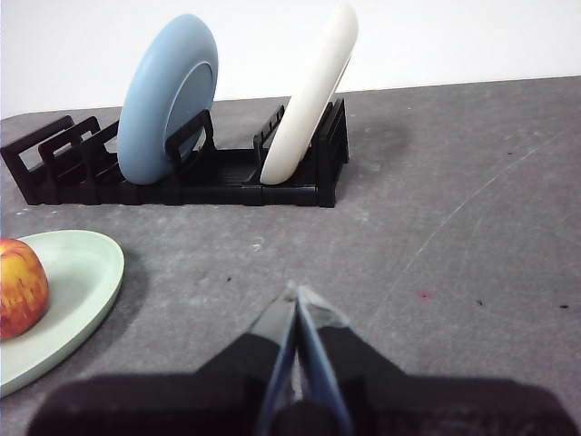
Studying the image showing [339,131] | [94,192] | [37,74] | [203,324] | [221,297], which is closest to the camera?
[203,324]

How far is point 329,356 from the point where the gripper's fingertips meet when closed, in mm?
48

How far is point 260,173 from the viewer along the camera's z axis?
42.5 cm

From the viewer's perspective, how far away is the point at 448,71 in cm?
69.6

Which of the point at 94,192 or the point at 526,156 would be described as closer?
the point at 526,156

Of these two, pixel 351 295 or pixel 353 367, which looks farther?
pixel 351 295

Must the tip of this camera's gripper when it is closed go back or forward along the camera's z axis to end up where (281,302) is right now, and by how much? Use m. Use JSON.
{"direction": "back", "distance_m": 0.019}

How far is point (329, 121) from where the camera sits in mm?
421

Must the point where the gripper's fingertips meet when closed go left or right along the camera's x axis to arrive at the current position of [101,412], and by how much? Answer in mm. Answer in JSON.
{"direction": "left", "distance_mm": 25}

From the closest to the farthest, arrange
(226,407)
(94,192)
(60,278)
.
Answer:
(226,407)
(60,278)
(94,192)

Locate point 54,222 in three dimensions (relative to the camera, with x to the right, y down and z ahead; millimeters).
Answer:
(-283, 7, 478)

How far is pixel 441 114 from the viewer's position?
591 mm

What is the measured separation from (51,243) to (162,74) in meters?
0.197

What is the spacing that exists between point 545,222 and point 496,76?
426 mm

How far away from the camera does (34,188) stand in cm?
51.3

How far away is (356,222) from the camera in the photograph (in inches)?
15.50

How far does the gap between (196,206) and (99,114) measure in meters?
0.517

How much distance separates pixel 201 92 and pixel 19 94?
0.670 m

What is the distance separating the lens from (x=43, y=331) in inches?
12.73

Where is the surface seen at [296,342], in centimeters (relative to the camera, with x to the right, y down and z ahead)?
(0.0, 3.7, 11.9)

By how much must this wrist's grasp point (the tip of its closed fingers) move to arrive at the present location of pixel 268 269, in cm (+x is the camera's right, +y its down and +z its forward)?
(-2.5, 2.0, 22.0)

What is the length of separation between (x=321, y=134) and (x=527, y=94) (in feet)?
1.302

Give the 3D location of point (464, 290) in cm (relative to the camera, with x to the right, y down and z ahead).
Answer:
(12.1, 5.4, 29.9)

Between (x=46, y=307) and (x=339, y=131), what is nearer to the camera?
(x=46, y=307)

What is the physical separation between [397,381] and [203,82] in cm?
46.8

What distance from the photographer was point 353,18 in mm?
358

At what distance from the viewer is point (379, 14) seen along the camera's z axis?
67.4cm
